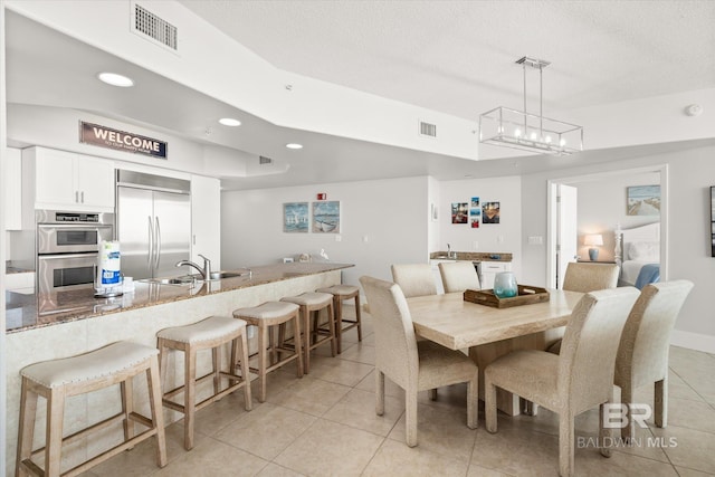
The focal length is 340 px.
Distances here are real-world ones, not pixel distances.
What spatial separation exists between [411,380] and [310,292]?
1907mm

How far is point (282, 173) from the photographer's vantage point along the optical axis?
5.30m

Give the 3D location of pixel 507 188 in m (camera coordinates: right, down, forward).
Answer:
(2.35, -0.79, 5.40)

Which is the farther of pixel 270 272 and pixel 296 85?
pixel 270 272

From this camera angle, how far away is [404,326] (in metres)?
1.95

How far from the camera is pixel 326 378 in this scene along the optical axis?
2.99 metres

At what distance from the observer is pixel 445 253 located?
5.64 m

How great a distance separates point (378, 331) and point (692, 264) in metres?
3.82

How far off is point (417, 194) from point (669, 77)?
10.1 feet

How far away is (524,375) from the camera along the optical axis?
74.0 inches

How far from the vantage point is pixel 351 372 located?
3104 mm

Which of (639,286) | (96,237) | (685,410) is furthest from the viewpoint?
(639,286)

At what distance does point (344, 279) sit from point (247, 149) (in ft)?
9.72

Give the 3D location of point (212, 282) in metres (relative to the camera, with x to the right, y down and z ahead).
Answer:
(-1.20, 0.36, 2.87)

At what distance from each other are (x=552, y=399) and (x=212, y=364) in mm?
2251

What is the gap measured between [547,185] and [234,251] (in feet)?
19.0

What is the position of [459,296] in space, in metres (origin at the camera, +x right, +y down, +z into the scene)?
(0.84, 0.48, 2.84)

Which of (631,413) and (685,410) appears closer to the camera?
(631,413)

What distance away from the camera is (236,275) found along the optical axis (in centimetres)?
337

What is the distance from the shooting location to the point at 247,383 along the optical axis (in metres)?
2.38

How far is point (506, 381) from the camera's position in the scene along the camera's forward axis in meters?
1.95

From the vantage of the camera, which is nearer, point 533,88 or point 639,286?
point 533,88

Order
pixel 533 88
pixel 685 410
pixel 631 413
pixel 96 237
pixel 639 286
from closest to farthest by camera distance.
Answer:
1. pixel 631 413
2. pixel 685 410
3. pixel 533 88
4. pixel 96 237
5. pixel 639 286
